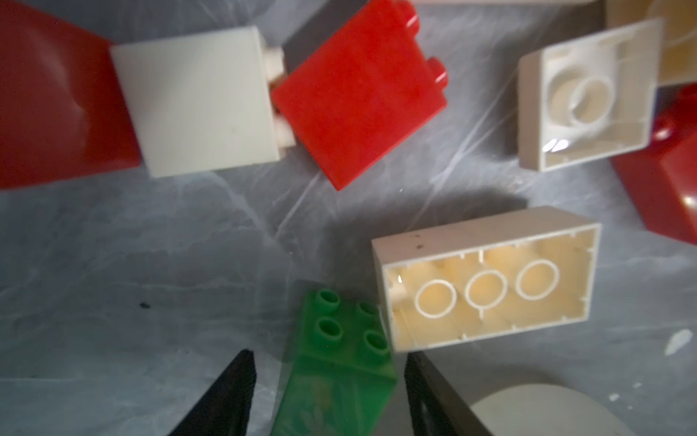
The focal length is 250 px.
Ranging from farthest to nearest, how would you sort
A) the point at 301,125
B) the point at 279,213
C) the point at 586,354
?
1. the point at 586,354
2. the point at 279,213
3. the point at 301,125

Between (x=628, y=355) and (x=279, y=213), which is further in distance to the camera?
(x=628, y=355)

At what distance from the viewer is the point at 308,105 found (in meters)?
0.070

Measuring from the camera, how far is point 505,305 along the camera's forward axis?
9.0cm

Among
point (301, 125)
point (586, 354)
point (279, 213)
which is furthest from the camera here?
point (586, 354)

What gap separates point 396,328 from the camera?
0.284 feet

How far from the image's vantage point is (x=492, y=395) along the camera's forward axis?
4.79 inches

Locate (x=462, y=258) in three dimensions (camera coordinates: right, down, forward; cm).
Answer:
(3.7, 1.2, 8.4)

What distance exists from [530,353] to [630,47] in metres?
0.111

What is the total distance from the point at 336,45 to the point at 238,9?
0.036 m

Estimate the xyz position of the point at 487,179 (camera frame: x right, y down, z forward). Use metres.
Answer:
(0.050, -0.013, 0.095)

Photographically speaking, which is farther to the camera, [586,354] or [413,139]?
[586,354]

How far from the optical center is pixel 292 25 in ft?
0.255

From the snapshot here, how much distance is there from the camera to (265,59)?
6.9cm

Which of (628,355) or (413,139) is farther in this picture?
(628,355)

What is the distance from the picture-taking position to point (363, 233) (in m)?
0.097

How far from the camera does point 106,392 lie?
109 millimetres

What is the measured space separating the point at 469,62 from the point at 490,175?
36 millimetres

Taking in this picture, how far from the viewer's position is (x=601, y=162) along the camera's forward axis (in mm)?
96

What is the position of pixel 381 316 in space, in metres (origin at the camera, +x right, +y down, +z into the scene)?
(0.013, 0.037, 0.100)

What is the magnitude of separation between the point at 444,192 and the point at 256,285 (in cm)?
8.0

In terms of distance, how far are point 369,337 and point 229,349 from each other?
0.210 ft

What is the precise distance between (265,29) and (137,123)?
0.151ft
